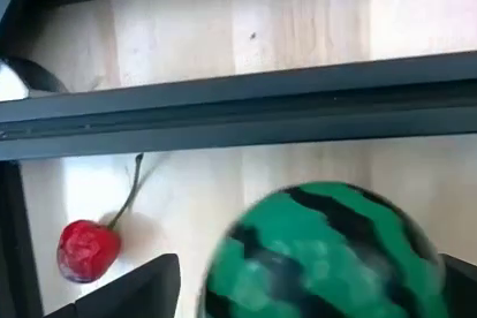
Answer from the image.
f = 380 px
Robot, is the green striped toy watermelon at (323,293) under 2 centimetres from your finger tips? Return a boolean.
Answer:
false
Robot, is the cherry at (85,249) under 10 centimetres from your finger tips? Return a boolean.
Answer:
true
